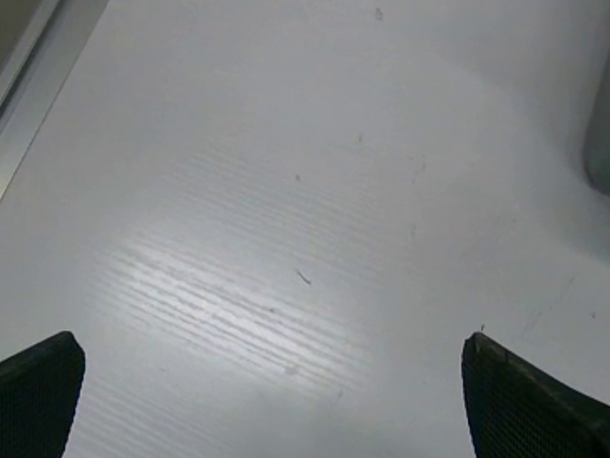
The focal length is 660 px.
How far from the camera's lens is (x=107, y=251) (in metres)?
0.36

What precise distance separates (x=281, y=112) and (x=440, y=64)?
0.10m

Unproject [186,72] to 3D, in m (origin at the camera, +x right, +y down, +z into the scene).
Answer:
(-0.070, -0.092, 0.391)

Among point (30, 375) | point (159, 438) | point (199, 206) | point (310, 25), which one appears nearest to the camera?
point (30, 375)

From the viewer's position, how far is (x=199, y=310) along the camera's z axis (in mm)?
357

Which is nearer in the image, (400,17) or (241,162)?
(241,162)

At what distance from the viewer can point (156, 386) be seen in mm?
346

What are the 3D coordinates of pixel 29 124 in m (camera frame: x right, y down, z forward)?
(-0.160, -0.060, 0.380)

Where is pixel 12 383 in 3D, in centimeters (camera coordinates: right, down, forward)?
(-5.0, 2.7, 11.0)

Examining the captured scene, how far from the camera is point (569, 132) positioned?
39.1 centimetres

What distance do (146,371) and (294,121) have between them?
6.48 inches

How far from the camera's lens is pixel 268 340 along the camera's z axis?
13.97 inches

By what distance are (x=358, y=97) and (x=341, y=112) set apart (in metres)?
0.01

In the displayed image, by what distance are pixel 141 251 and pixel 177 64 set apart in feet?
0.38

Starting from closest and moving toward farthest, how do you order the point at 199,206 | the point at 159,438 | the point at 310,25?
the point at 159,438
the point at 199,206
the point at 310,25

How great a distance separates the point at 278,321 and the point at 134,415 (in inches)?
3.59

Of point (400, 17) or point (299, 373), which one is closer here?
point (299, 373)

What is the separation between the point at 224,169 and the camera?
0.38 m

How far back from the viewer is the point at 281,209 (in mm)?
373

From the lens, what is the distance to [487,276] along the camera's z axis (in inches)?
14.50

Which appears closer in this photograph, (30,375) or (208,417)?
(30,375)

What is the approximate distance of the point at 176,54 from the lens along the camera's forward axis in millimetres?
394
